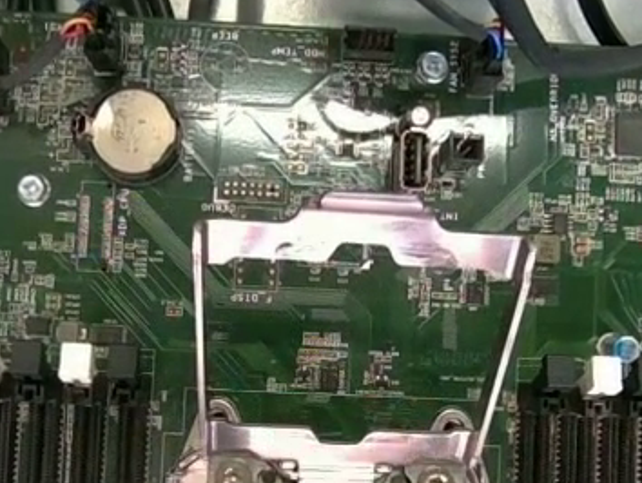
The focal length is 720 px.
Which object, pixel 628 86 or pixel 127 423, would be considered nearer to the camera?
pixel 127 423

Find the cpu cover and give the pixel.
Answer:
(359, 235)

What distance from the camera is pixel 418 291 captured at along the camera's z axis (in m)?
0.174

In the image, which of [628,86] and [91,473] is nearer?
[91,473]

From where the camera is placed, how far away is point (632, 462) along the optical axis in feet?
0.543

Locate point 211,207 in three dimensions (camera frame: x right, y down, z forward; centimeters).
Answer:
(-2.6, -0.8, 17.4)

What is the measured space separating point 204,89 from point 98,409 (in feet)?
0.262

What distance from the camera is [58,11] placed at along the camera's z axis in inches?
7.69

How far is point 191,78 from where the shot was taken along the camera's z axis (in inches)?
7.02

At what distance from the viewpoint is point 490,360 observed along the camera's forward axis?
0.172 m

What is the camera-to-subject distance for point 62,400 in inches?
6.27

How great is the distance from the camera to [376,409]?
16.9cm

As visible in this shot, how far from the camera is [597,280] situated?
0.177 m

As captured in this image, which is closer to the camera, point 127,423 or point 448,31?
point 127,423

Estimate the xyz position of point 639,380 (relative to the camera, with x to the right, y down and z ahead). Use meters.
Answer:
(0.070, 0.030, 0.157)

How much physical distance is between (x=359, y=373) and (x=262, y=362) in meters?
0.023

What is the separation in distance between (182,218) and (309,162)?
1.31 inches

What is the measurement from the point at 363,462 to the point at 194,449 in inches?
1.53
